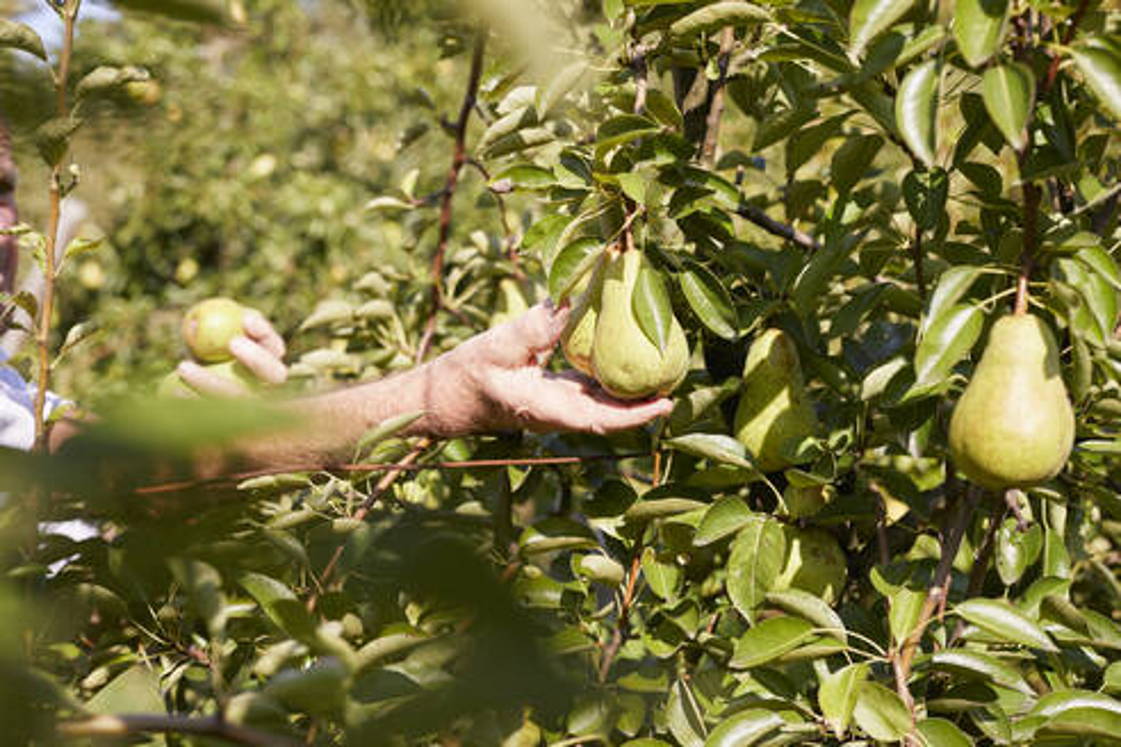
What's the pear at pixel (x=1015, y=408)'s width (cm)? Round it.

6 cm

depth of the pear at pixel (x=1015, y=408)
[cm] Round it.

81 cm

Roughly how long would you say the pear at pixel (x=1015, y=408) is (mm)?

92 mm

